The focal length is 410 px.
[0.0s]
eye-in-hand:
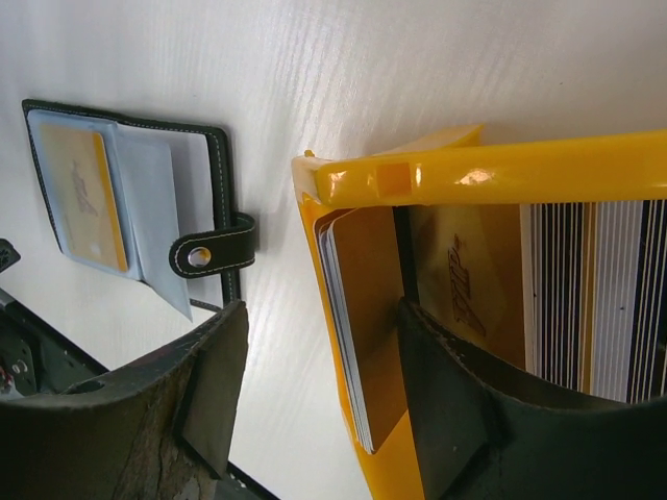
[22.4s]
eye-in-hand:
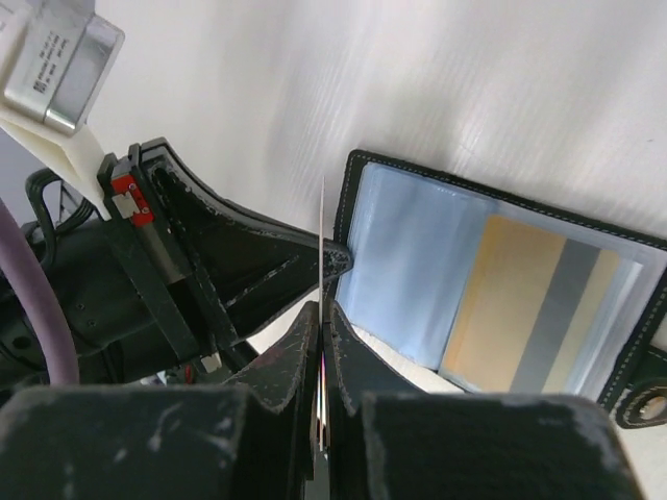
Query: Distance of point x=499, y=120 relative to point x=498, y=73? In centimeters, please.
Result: 2.1cm
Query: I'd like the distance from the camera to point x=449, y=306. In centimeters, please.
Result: 20.4cm
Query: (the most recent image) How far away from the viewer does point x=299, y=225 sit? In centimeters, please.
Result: 27.5cm
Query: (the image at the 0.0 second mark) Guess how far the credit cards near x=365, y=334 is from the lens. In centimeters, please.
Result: 12.3cm
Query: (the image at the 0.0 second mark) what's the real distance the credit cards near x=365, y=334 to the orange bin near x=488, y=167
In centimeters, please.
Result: 6.6cm
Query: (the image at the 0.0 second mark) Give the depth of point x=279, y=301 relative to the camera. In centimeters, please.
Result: 21.5cm
